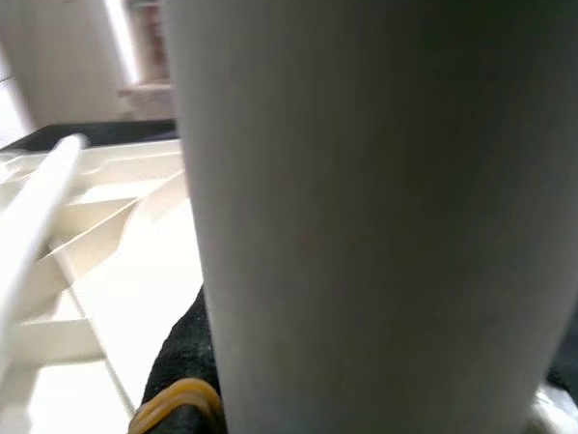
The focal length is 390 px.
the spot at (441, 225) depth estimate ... 6.3 centimetres
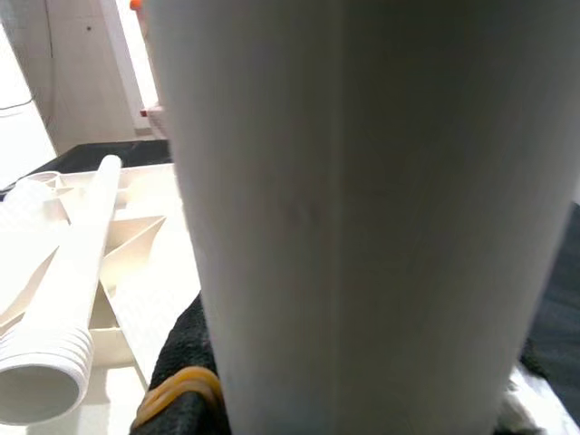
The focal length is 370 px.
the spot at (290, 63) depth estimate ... 4.6 centimetres
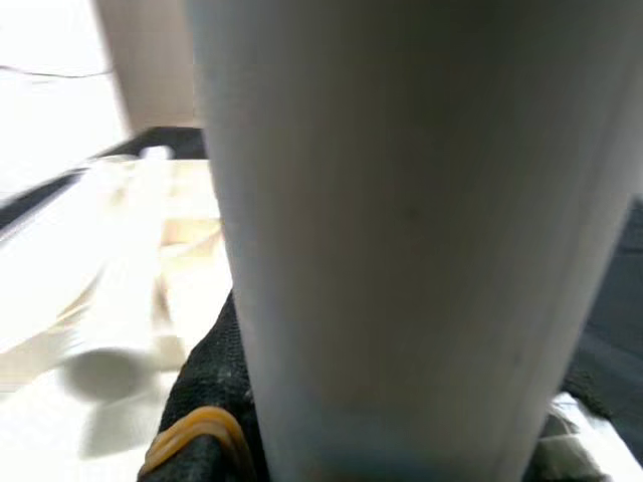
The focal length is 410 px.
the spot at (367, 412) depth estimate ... 6.5 centimetres
